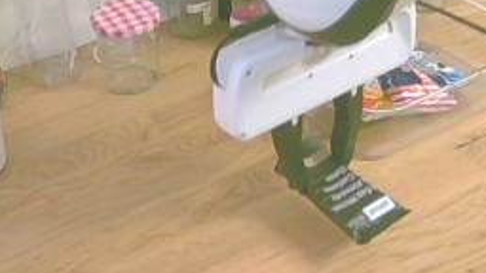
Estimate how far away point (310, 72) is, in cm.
61.7
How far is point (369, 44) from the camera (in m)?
0.640
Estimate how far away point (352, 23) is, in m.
0.433
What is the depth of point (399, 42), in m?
0.660
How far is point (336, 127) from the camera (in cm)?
69.6
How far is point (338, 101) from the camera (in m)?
0.677
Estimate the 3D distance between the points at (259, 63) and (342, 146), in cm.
16.5
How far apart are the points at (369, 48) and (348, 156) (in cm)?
11.4
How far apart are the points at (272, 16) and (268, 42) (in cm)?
2.1
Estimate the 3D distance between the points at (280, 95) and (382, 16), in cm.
19.0
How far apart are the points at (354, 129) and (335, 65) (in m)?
0.089
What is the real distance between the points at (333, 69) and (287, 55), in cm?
5.7
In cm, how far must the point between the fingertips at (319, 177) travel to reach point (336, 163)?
2.3
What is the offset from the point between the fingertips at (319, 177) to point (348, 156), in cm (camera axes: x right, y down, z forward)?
2.5, -2.0, -1.0
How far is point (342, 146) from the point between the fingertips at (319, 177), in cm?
3.8
